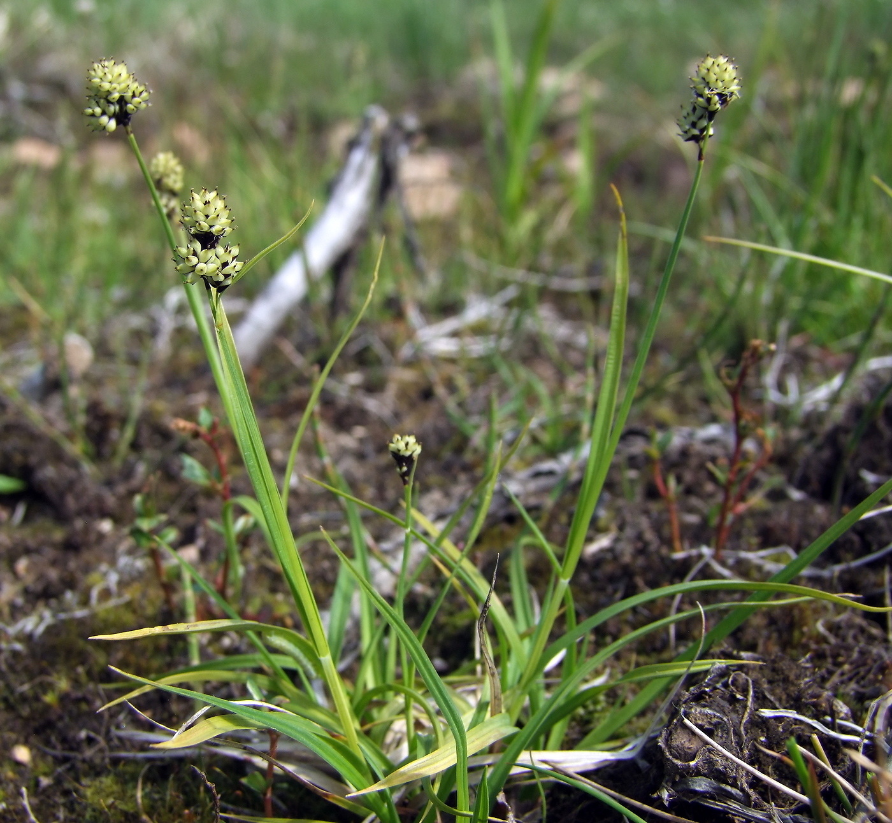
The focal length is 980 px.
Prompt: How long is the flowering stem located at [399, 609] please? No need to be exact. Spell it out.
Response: six centimetres

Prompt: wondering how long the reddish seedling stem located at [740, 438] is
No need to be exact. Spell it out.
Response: five centimetres

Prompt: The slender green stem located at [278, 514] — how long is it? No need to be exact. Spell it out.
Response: nine centimetres

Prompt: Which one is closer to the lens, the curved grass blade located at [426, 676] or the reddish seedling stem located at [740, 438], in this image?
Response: the curved grass blade

